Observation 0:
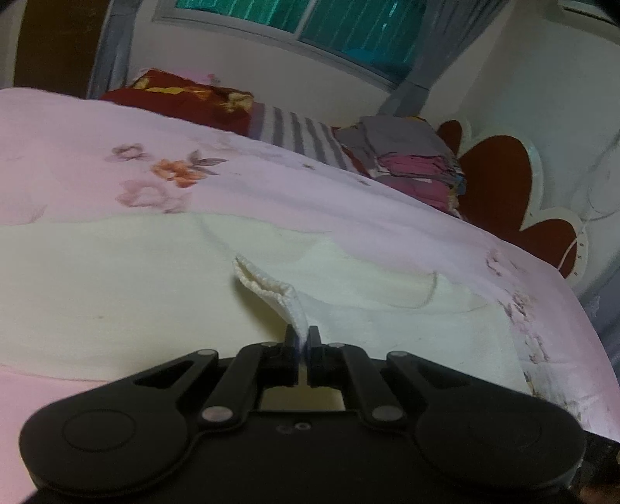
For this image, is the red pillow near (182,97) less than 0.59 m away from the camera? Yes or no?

No.

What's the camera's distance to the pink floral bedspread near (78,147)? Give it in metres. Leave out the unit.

0.224

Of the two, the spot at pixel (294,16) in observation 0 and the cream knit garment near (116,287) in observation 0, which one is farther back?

spot at pixel (294,16) in observation 0

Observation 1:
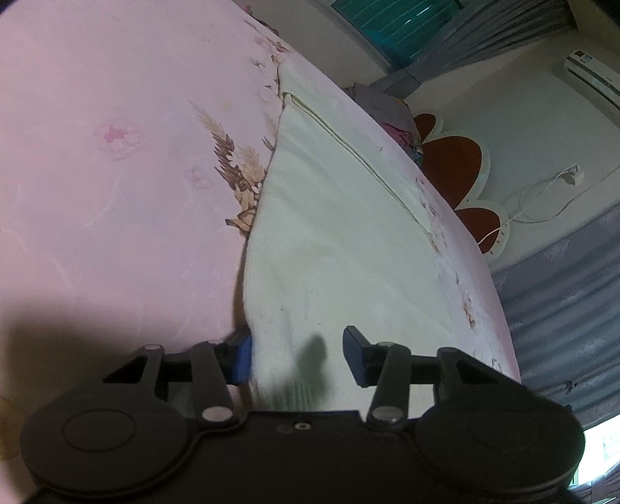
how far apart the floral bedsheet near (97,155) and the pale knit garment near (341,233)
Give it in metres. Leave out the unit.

0.199

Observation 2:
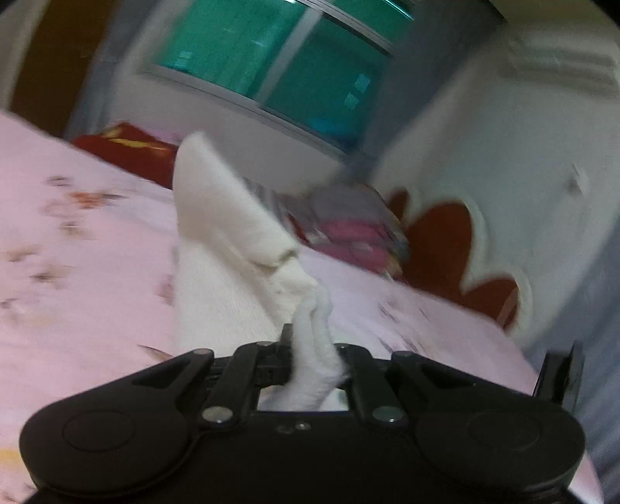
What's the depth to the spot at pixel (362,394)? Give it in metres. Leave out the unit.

0.071

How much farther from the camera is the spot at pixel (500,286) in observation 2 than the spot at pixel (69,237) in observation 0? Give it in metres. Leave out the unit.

0.829

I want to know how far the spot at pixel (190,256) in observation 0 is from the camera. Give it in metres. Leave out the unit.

0.201

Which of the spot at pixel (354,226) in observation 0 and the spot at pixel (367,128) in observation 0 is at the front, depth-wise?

spot at pixel (354,226) in observation 0

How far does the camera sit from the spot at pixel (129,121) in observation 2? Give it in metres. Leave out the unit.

1.404

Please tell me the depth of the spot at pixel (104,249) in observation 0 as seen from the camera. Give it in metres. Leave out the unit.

0.171

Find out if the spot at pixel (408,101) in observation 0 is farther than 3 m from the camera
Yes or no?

No.

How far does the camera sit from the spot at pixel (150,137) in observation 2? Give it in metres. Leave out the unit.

1.184

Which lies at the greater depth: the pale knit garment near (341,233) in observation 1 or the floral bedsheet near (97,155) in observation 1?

pale knit garment

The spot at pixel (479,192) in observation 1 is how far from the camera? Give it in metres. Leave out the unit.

1.362

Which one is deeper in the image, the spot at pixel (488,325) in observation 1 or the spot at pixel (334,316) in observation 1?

spot at pixel (488,325) in observation 1

